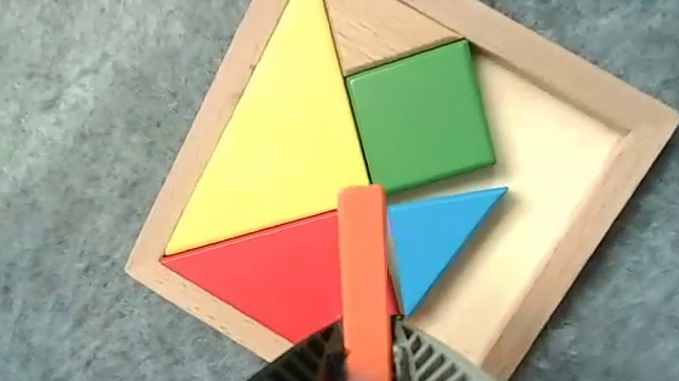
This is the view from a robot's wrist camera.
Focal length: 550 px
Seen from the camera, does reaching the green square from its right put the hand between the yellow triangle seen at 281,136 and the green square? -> no
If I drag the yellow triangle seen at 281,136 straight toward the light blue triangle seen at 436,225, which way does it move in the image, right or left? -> right
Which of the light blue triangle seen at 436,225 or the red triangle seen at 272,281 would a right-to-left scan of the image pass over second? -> the red triangle
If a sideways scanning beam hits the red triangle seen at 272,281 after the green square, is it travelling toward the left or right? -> left
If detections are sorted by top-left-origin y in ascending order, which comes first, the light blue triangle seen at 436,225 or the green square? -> the green square
